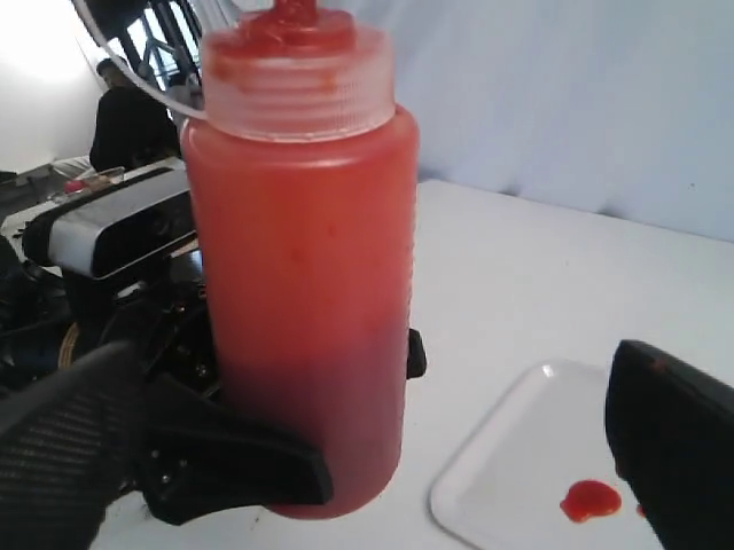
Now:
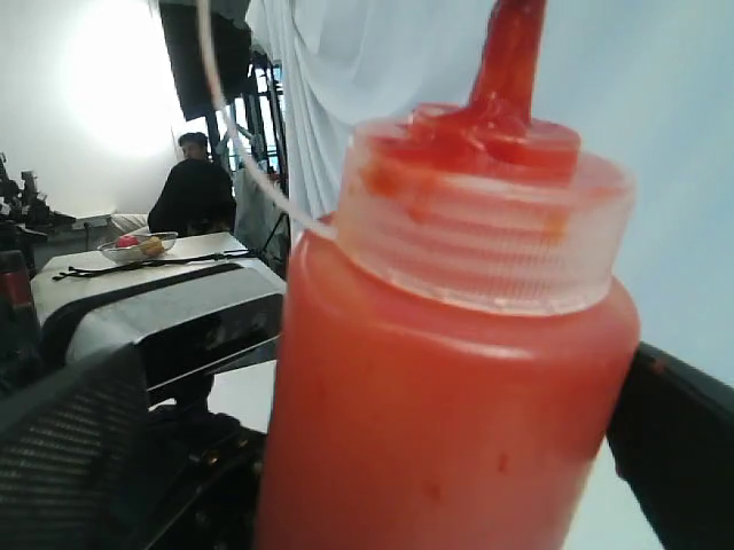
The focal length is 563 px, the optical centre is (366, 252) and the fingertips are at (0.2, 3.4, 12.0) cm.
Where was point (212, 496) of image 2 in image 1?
[187, 334]
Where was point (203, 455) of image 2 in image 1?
[172, 307]
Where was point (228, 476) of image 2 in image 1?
[196, 318]
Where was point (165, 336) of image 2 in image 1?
[119, 227]
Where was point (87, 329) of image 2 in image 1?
[59, 231]
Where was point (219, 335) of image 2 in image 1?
[165, 222]
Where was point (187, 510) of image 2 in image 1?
[170, 344]
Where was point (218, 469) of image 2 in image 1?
[187, 314]
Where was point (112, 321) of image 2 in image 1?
[76, 221]
